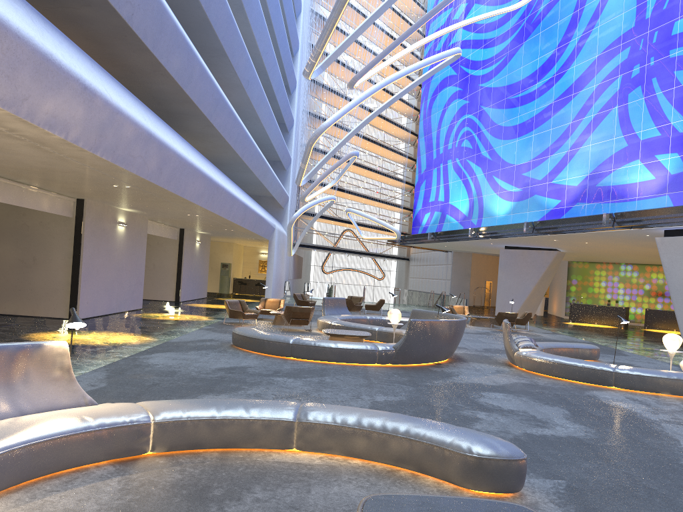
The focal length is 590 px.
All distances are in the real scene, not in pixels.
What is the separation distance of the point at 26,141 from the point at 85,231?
8.45m

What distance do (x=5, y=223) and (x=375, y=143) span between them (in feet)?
135

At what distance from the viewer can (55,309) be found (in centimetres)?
1676

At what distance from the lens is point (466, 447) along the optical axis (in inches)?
200

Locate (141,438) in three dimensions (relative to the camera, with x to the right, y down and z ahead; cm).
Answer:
(-179, 145, 528)

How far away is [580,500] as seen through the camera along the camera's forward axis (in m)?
5.06

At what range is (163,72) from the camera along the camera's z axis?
15.4 m

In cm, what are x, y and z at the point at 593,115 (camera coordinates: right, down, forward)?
(1078, -686, 2525)

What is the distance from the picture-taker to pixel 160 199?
1572 centimetres

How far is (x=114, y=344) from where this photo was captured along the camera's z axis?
12493 millimetres

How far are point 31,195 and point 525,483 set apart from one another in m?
13.5

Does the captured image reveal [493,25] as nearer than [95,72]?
No

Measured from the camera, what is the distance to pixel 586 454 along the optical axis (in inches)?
256

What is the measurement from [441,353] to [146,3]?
8917mm

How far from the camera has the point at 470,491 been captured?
5087mm

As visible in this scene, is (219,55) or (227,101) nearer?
(227,101)

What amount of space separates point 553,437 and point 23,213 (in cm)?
1551

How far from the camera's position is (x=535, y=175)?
2895cm

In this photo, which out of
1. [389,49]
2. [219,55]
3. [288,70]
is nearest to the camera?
[219,55]

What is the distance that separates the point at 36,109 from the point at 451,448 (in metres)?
6.49

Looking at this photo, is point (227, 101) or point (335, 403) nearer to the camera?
point (335, 403)

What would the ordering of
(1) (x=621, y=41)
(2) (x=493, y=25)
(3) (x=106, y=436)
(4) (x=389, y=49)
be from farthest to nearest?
(2) (x=493, y=25), (1) (x=621, y=41), (4) (x=389, y=49), (3) (x=106, y=436)

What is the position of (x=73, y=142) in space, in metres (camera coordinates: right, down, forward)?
(-3.96, -1.98, 8.73)
